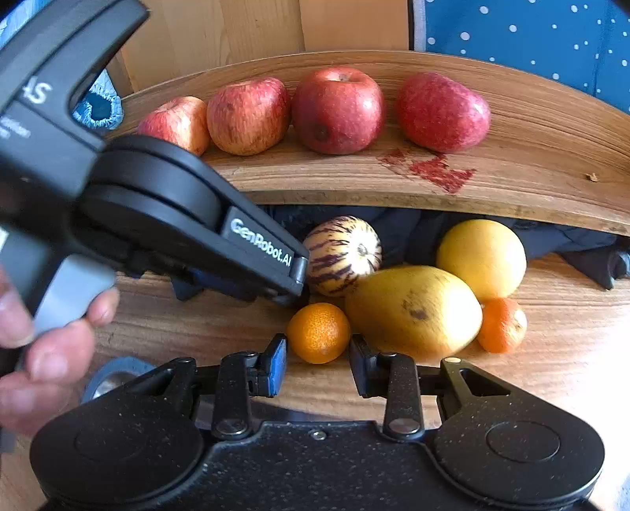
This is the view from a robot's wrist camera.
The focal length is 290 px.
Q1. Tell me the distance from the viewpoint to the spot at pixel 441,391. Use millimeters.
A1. approx. 84 millimeters

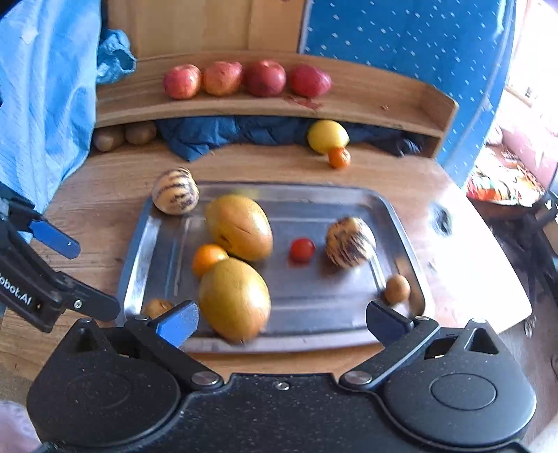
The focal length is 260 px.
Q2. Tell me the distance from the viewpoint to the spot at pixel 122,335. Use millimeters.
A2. approx. 75 millimeters

